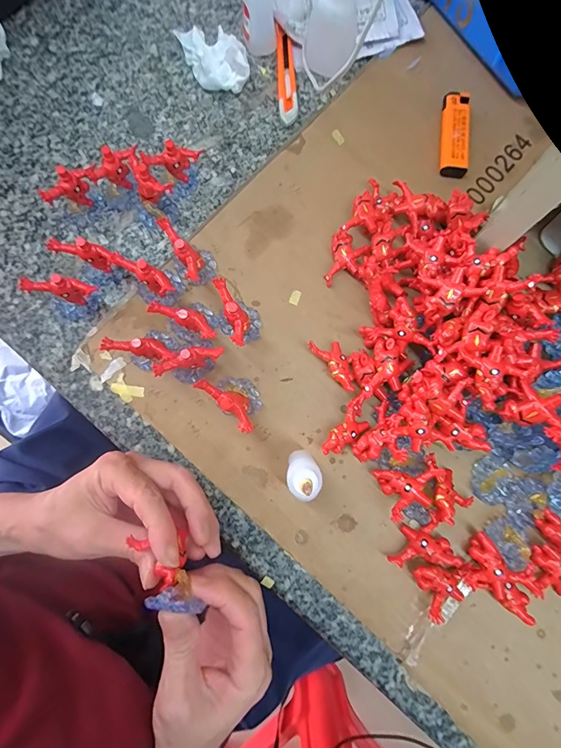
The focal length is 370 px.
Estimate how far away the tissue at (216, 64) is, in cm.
35.5
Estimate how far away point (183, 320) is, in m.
0.27
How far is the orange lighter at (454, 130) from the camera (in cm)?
34.6
